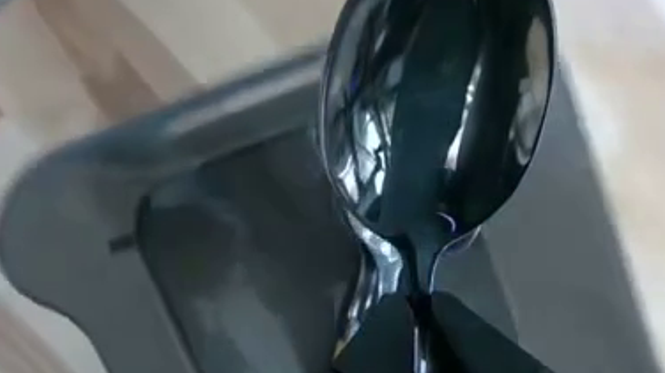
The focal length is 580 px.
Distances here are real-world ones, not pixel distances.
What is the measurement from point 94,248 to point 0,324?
4.2 cm

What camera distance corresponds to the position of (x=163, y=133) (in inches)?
8.38

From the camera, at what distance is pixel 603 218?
22.8 centimetres

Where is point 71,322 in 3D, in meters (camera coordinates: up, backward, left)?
(-0.049, -0.211, 0.094)

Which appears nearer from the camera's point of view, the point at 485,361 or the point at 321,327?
the point at 485,361

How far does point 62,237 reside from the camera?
21.1cm

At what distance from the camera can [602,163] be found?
0.228 meters

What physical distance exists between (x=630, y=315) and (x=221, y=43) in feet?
0.641

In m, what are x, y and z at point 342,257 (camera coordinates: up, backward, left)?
(-0.027, -0.218, -0.004)

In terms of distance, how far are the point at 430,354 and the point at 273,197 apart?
0.134m

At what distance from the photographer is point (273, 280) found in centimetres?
21.7

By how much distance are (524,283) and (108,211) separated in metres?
0.160

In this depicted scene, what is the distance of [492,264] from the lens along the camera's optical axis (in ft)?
0.734

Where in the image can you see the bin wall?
[92,250]

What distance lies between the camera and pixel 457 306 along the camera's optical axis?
0.096m

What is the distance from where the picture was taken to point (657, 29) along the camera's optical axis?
0.751 feet

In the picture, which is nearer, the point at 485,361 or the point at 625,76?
the point at 485,361
